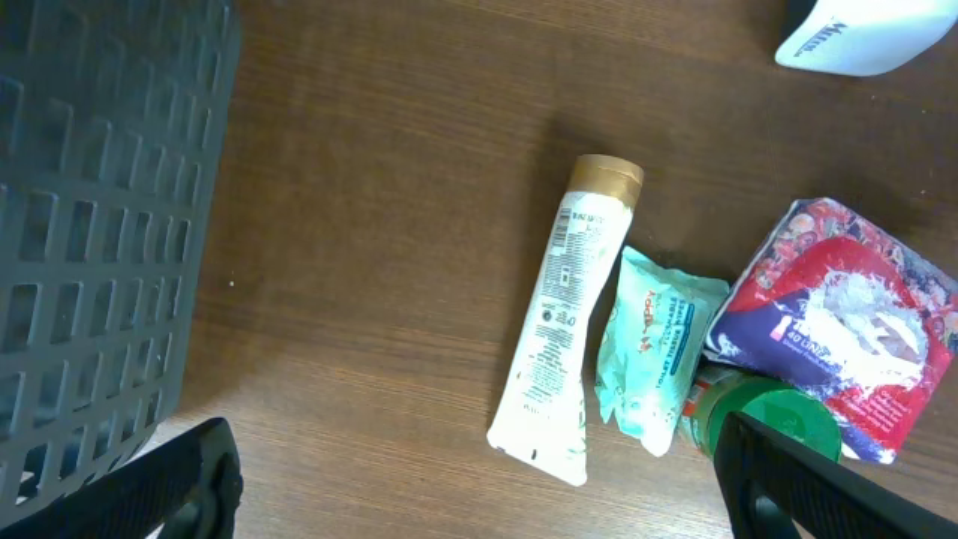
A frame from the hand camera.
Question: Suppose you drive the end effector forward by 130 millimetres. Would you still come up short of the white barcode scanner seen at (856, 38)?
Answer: Yes.

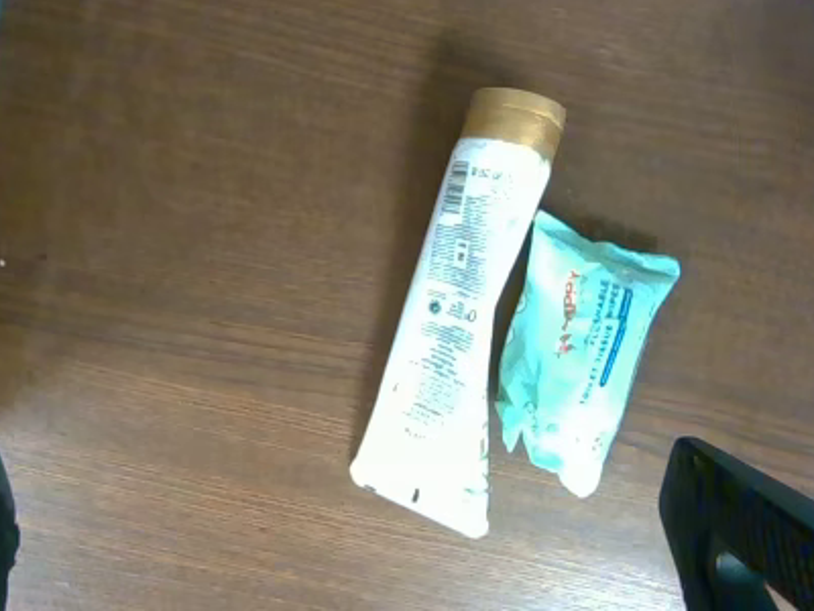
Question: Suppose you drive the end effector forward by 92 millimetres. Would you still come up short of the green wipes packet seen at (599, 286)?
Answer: Yes.

